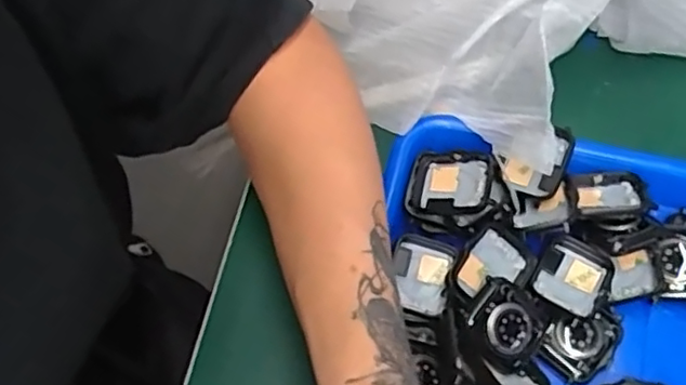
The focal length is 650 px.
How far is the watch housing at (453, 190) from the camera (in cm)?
36.5
